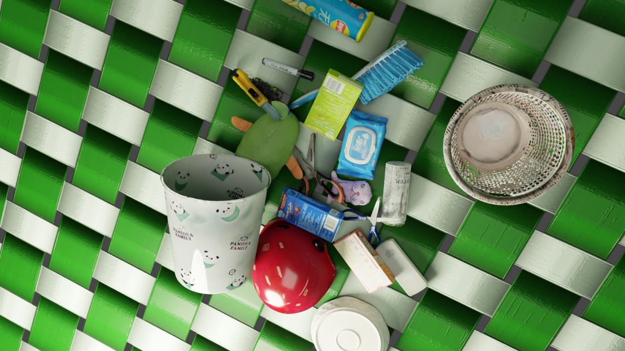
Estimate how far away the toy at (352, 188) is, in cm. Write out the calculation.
Edges: (331, 188), (372, 195)
Real size across the view ≈ 10.0 cm
Size in the image = √((372 - 331)² + (195 - 188)²) = 42 px
Focal length ≈ 450 px
Depth = focal length · real size / size in the image = 450 · 10.0 / 42 = 107.1 cm
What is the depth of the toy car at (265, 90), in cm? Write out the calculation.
Edges: (250, 80), (282, 96)
Real size across the view ≈ 8.6 cm
Size in the image = √((282 - 250)² + (96 - 80)²) = 36 px
Depth = focal length · real size / size in the image = 450 · 8.6 / 36 = 107.5 cm
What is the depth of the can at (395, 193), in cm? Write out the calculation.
Edges: (398, 161), (392, 225)
Real size across the view ≈ 15.2 cm
Size in the image = √((398 - 392)² + (225 - 161)²) = 64 px
Depth = focal length · real size / size in the image = 450 · 15.2 / 64 = 106.9 cm
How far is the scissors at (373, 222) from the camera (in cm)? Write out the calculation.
Edges: (343, 210), (380, 243)
Real size across the view ≈ 11.8 cm
Size in the image = √((380 - 343)² + (243 - 210)²) = 50 px
Depth = focal length · real size / size in the image = 450 · 11.8 / 50 = 106.2 cm
